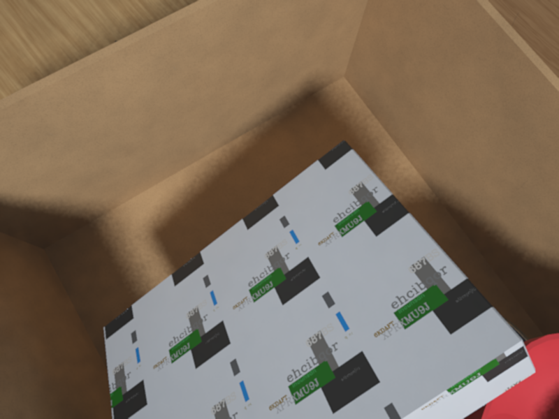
Estimate depth: the point at (55, 216). Around 42.1 cm
Estimate depth: the box located at (315, 317). Around 23.7 cm
Estimate depth: the point at (19, 258). Around 39.4 cm
Estimate depth: the point at (507, 221). Around 40.8 cm
Estimate depth: the point at (347, 126). Around 51.5 cm
Estimate depth: the point at (538, 407). Around 31.5 cm
